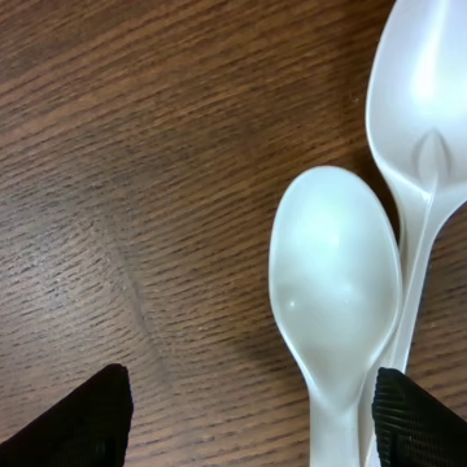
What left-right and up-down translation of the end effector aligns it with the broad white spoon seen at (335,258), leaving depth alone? 2.1 centimeters to the right, 2.1 centimeters up
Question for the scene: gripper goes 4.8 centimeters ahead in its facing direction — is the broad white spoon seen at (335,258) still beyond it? no
